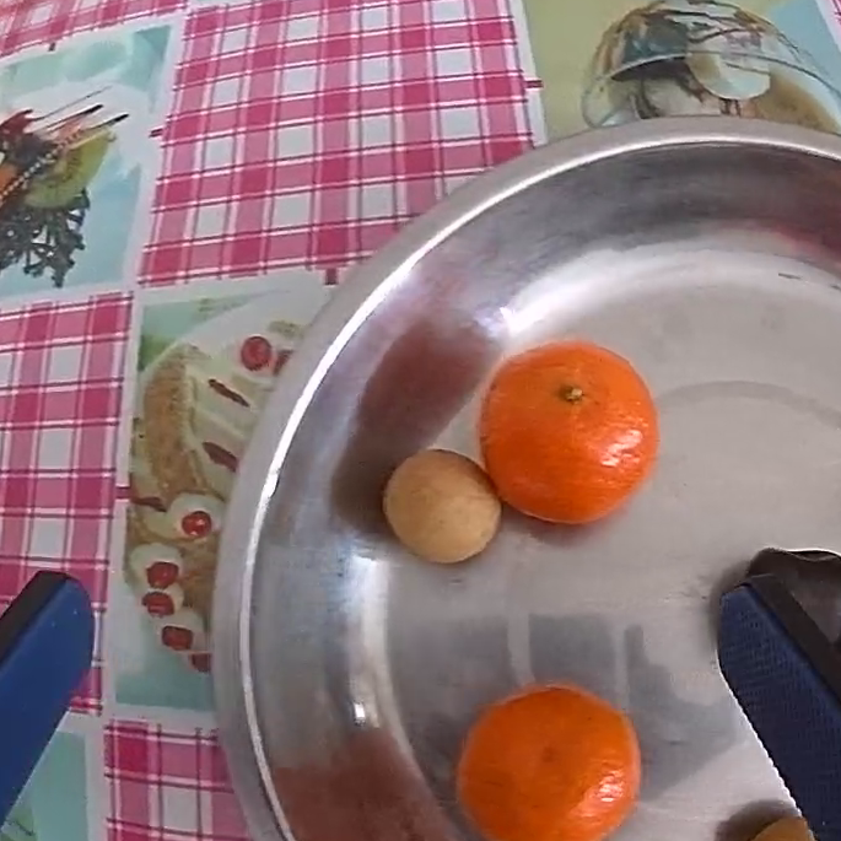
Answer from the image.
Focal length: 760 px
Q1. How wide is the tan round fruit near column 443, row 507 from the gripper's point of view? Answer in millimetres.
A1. Somewhere near 24 mm.

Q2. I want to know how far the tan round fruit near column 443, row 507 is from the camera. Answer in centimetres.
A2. I'd say 16.1 cm.

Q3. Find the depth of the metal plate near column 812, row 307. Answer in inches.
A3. Estimated at 7.2 in.

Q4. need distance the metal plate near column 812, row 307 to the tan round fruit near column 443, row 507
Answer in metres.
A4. 0.115 m

